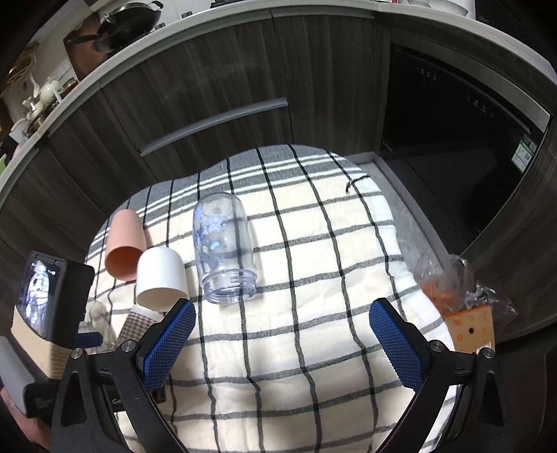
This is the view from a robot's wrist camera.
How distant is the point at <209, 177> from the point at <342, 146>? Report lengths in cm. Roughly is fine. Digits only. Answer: 70
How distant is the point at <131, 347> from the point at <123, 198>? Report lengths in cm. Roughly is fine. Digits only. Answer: 101
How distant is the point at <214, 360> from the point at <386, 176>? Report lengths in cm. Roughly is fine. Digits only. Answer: 103
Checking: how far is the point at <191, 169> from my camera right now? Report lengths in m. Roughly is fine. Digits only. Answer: 0.79
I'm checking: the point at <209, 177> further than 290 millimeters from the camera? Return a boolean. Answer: true
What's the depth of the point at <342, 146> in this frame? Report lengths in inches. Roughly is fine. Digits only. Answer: 34
